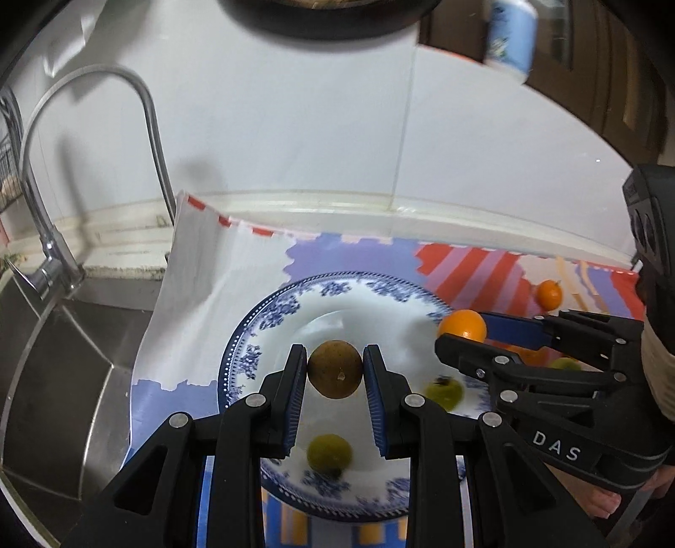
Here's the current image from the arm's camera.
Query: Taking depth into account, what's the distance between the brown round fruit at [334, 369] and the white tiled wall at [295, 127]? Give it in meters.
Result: 0.241m
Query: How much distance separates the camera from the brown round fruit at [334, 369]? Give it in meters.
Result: 0.110m
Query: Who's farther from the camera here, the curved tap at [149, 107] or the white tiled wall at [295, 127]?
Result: the white tiled wall
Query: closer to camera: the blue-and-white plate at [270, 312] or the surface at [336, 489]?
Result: the surface at [336, 489]
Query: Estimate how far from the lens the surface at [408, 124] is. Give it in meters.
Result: 0.228m
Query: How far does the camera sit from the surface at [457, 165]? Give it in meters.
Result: 0.256m
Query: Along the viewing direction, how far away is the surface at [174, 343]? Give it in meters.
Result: 0.208m
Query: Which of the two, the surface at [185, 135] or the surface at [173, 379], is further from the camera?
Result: the surface at [185, 135]
